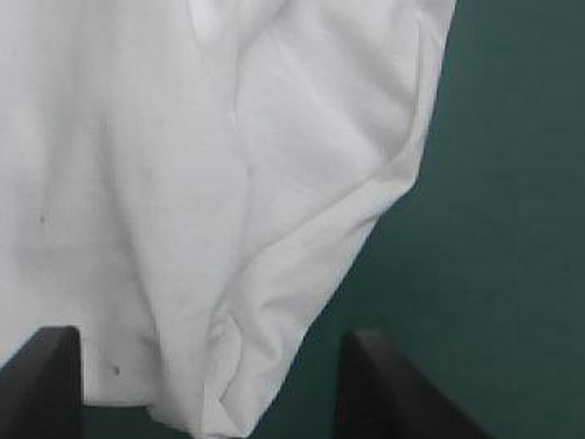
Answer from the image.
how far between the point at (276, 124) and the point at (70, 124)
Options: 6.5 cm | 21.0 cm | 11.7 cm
6.5 cm

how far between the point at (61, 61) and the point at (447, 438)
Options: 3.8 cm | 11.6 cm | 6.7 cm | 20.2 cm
20.2 cm

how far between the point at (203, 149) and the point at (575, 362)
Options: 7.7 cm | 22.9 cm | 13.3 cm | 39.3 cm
13.3 cm

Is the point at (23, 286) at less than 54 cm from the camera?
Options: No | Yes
Yes

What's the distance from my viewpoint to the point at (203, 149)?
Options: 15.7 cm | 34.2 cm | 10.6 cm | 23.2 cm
23.2 cm

